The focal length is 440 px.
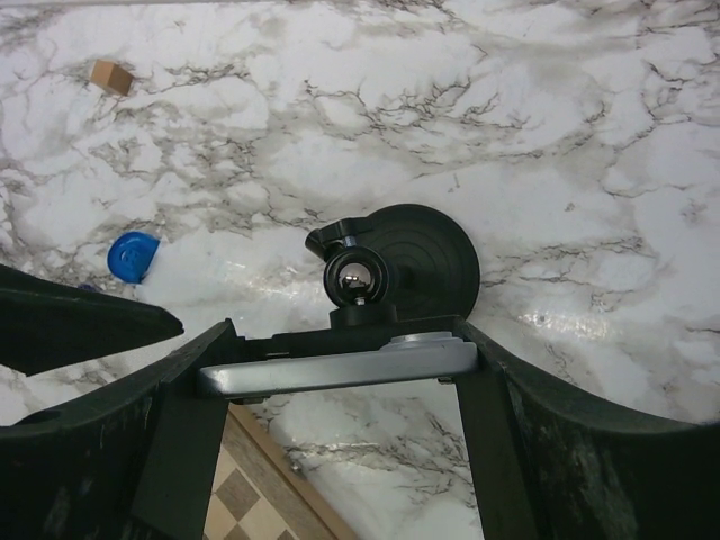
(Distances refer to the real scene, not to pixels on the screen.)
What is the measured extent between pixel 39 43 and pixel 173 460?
0.62 metres

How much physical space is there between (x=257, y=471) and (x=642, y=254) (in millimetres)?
334

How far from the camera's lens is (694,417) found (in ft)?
0.95

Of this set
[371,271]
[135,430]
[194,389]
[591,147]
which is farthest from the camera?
[591,147]

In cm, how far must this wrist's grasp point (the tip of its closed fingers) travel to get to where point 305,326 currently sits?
23.5

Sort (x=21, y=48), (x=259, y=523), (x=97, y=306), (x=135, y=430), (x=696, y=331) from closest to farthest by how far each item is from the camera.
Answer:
(x=135, y=430) < (x=97, y=306) < (x=696, y=331) < (x=259, y=523) < (x=21, y=48)

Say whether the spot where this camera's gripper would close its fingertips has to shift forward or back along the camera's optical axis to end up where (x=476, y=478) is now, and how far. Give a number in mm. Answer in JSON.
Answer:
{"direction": "back", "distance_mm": 35}

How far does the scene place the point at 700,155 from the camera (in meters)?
0.30

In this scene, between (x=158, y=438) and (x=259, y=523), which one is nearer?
(x=158, y=438)

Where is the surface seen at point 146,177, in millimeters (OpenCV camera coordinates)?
(-220, -97, 447)

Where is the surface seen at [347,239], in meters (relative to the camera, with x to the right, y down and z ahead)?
(-0.007, -0.014, 0.188)

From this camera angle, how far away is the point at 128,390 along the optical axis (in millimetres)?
90

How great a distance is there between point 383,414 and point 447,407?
51mm

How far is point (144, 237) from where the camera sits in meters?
0.43

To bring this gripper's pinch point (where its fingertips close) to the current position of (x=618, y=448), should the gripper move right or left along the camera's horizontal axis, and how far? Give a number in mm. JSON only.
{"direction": "right", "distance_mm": 34}

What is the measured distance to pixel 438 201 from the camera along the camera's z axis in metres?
0.36

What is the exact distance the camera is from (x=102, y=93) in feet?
1.56

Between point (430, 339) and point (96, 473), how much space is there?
2.96 inches

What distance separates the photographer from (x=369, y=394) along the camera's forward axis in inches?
14.06

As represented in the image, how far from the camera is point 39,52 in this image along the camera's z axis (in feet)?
1.68

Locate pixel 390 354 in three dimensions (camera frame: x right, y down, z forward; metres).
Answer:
(0.007, 0.019, 0.104)

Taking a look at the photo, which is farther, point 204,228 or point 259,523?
point 204,228

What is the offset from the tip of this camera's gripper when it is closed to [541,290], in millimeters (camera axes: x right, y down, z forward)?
(138, -6, 177)

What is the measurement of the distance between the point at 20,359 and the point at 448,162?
30.2 cm

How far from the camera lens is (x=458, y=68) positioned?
362mm

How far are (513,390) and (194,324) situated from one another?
0.38 meters

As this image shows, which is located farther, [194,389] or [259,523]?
[259,523]
